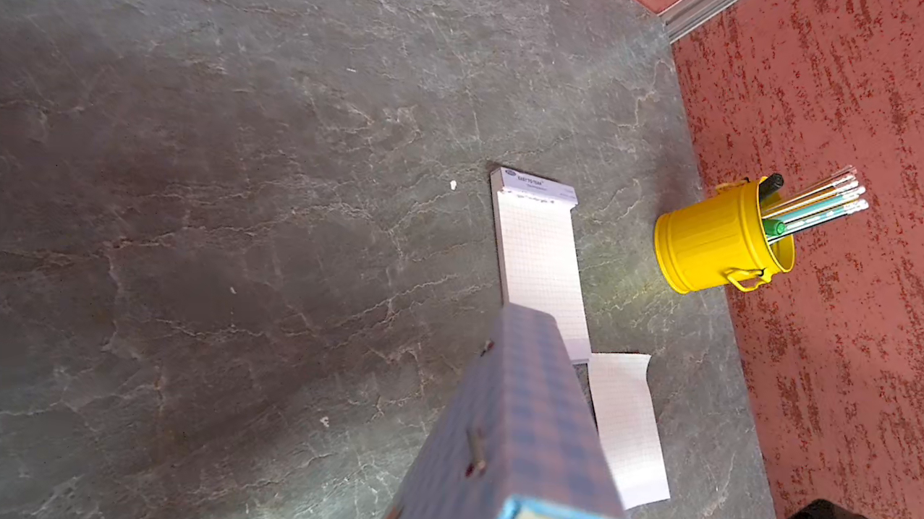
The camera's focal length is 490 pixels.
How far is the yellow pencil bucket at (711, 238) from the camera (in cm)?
49.4
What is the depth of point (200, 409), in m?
0.23
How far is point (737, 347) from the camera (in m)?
0.72
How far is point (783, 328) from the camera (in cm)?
67.6
